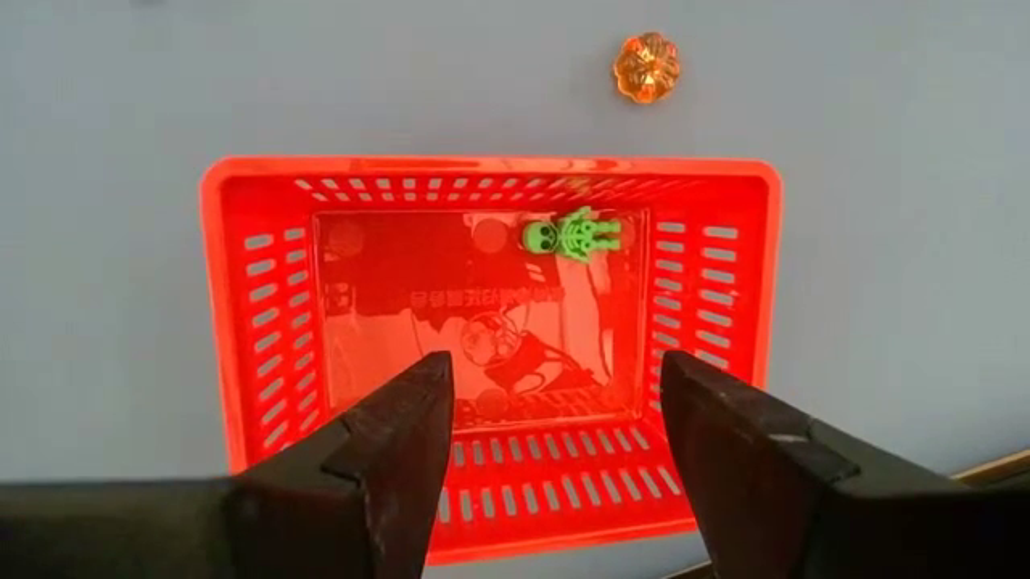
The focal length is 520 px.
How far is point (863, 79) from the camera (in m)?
0.214
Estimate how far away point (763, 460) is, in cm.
7.2
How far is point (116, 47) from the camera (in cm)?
16.3
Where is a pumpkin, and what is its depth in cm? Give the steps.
Location: (644, 69)
Opposite edges: (613, 68), (679, 68)
Apparent span = 679 - 613 = 66 px
True span ~ 2.4 cm
Distance from the camera = focal length * true span / apparent span = 520 * 2.4 / 66 = 18.9 cm
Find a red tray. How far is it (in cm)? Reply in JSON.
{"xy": [259, 306], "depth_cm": 14.0}
